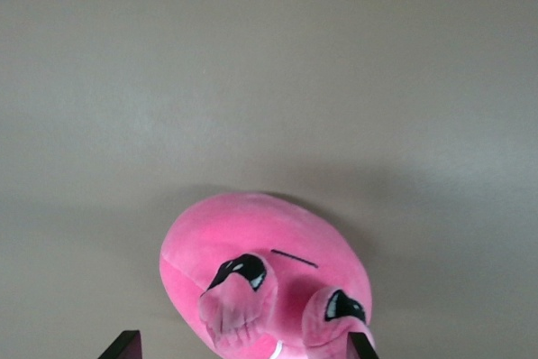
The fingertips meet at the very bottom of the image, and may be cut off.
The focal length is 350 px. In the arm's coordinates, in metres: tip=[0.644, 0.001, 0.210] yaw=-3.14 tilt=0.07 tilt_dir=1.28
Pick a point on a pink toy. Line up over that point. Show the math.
Pink toy: at (266, 281)
Where the gripper would land: (247, 332)
Offset right in the picture ≈ 0.010 m
Offset up in the picture ≈ 0.021 m
Picture right, in the arm's axes = (cos(yaw), sin(yaw)) = (cos(-3.14), sin(-3.14)) = (-1.000, -0.002)
Picture up, in the arm's axes = (-sin(yaw), cos(yaw)) = (0.002, -1.000)
Move = offset right × picture right + offset up × picture up = 0.010 × (-1.000, -0.002) + 0.021 × (0.002, -1.000) = (-0.010, -0.021) m
New position = tip + move = (0.644, 0.001) + (-0.010, -0.021) = (0.634, -0.020) m
Distance to move = √((-0.010)² + (-0.021)²) = 0.023 m
Lined up before the move (within 0.02 m)? 0.023 ≥ 0.02, so no
